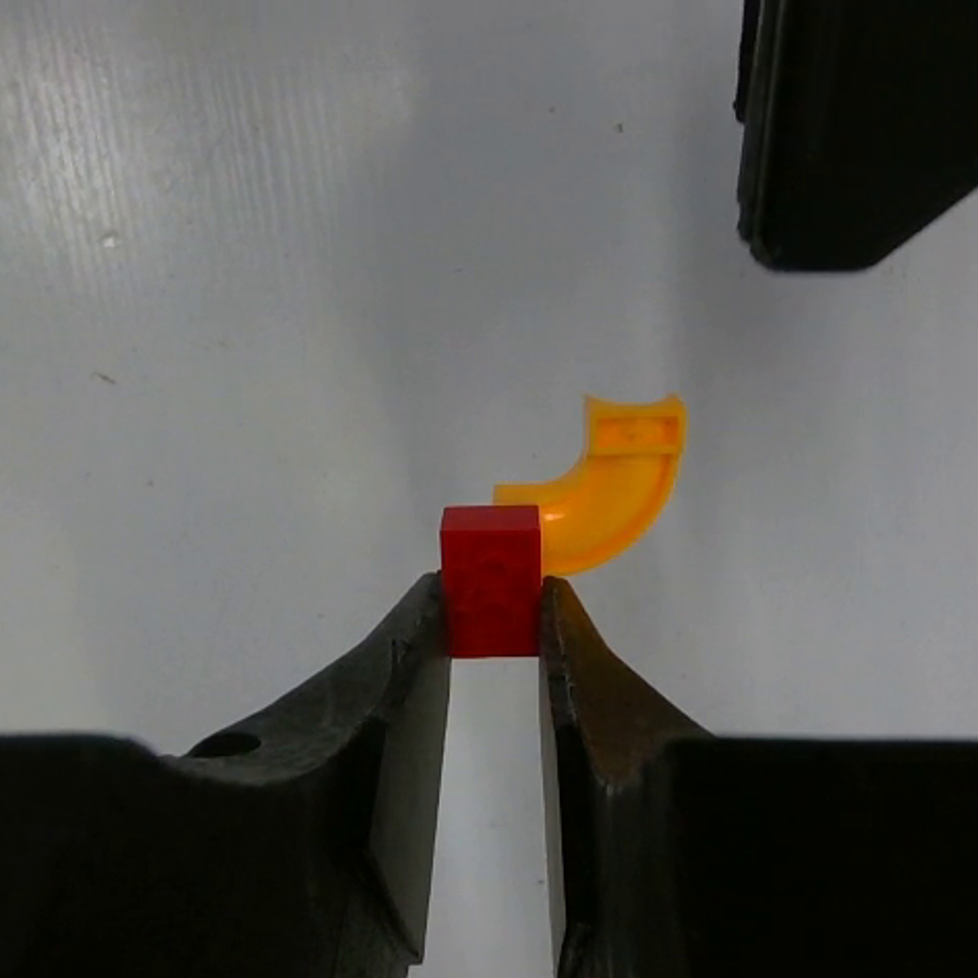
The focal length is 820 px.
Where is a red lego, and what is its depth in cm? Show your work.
Location: (492, 543)
Opposite edges: (441, 583), (541, 580)
Size in the image = √((541 − 441)² + (583 − 580)²) = 100 px
Physical size ≈ 1.6 cm
Depth = focal length × physical size / size in the image = 820 × 1.6 / 100 = 13.1 cm
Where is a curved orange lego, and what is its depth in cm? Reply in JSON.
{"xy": [597, 508], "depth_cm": 14.1}
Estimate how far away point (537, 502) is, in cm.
13.9
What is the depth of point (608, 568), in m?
0.29
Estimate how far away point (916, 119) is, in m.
0.08
